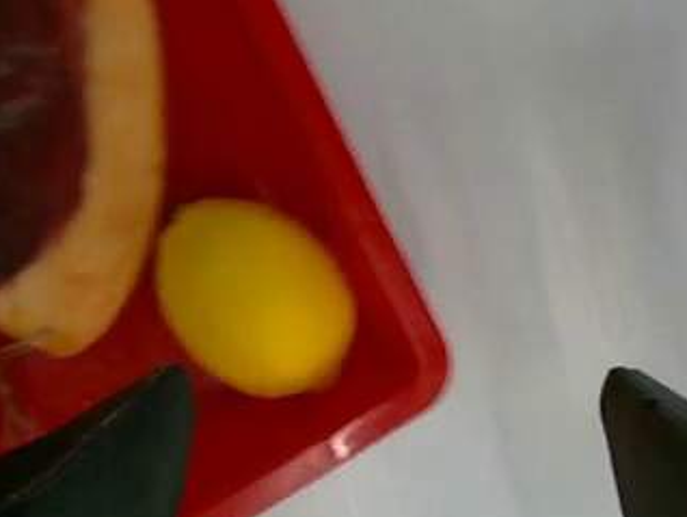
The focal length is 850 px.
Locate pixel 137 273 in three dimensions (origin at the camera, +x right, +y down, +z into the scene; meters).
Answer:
(-0.081, 0.006, 0.340)

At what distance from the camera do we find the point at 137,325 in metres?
0.36

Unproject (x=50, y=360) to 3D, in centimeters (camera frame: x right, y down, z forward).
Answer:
(-11.7, 4.1, 34.8)

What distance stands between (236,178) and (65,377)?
0.11 m

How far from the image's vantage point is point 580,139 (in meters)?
0.41

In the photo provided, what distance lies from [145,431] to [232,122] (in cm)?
25.1

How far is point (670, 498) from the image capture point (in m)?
0.11

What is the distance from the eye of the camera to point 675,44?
1.396 ft

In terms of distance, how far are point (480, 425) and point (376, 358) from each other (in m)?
0.10

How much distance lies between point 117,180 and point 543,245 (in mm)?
203

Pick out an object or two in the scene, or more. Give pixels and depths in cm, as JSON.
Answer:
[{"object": "tray", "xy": [407, 370], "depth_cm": 32.7}]

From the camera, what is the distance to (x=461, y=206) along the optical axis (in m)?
0.40

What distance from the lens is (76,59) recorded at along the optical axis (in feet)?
1.08

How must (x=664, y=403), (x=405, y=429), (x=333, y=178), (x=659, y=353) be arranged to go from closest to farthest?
(x=664, y=403), (x=333, y=178), (x=405, y=429), (x=659, y=353)

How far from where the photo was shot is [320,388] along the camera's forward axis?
0.33 metres

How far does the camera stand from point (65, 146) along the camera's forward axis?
0.33 meters

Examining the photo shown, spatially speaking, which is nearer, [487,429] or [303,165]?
[303,165]

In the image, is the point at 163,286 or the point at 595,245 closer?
the point at 163,286
